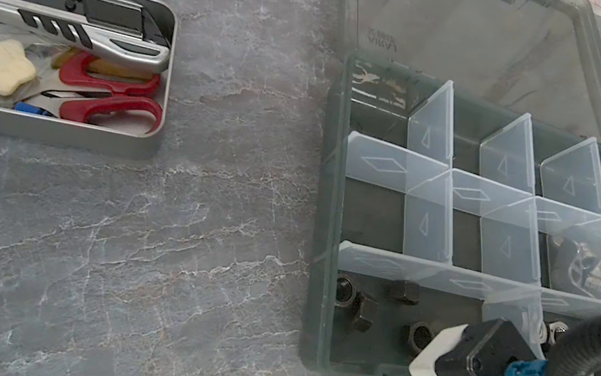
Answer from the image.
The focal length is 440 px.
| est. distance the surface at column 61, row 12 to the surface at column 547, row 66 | 419 mm |
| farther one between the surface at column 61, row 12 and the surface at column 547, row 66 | the surface at column 547, row 66 |
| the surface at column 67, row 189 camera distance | 251 mm |
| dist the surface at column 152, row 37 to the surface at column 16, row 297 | 152 mm |
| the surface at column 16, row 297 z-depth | 227 mm |
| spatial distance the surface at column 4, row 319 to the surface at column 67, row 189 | 69 mm |
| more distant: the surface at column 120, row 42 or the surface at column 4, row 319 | the surface at column 120, row 42 |
